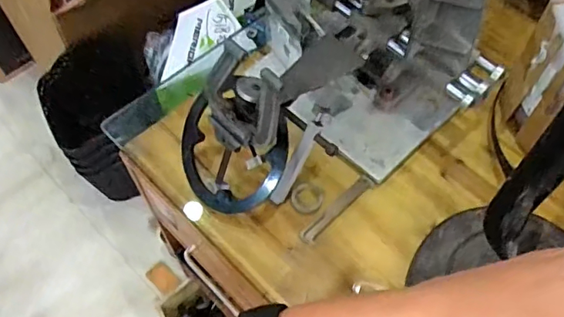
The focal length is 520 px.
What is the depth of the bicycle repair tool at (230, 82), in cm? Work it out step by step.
Edge pixels: (234, 42), (234, 214)
Real span across the line of sight ≈ 22.1 cm
Span in pixels = 214 - 42 = 172 px
Depth = focal length * real span / span in pixels = 520 * 22.1 / 172 = 66.8 cm
